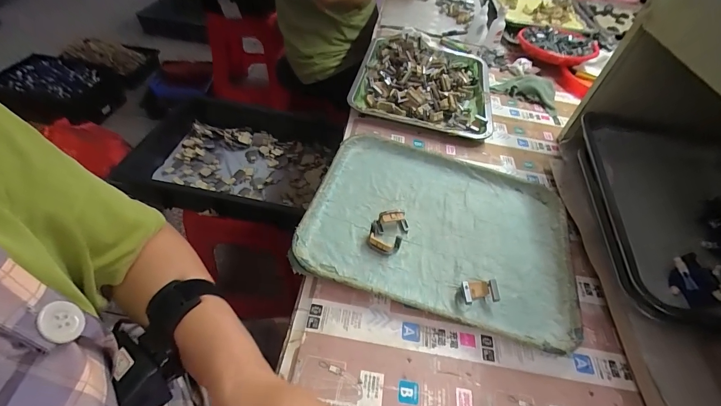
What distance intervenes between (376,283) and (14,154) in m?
0.323

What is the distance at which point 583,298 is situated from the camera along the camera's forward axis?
425mm

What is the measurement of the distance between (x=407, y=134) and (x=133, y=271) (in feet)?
1.451

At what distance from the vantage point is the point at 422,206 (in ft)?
1.595

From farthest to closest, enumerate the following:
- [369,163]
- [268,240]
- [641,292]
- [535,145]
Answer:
[268,240], [535,145], [369,163], [641,292]

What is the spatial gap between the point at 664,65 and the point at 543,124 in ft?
0.621

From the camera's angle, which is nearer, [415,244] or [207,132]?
[415,244]

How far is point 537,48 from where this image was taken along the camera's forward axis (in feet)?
2.544

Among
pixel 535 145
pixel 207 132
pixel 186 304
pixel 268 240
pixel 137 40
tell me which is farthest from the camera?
pixel 137 40

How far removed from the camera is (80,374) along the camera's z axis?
0.648 feet

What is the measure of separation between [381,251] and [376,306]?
0.227 ft

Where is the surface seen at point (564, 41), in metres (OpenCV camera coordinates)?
(0.480, -0.381, 0.811)

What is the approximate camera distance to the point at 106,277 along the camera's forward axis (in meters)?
0.278

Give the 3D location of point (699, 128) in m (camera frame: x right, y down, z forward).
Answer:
(0.563, -0.124, 0.572)

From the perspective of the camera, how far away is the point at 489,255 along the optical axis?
448mm

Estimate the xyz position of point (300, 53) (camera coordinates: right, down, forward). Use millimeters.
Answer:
(-184, -460, 1061)

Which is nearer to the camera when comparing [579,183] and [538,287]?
[538,287]

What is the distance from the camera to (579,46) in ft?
2.526

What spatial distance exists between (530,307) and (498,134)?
33.5 cm

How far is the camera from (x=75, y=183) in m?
0.241

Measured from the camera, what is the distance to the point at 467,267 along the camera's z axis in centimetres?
43.6

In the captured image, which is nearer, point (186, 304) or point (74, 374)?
point (74, 374)

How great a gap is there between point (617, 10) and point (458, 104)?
0.911m
